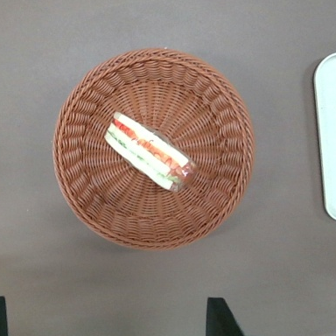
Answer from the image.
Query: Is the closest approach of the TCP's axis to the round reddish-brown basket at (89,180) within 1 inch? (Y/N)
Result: N.
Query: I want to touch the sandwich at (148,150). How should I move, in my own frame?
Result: Right 1.3 inches, up 2.4 inches, forward 11.9 inches.
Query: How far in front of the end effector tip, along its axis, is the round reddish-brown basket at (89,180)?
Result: 15.4 inches.
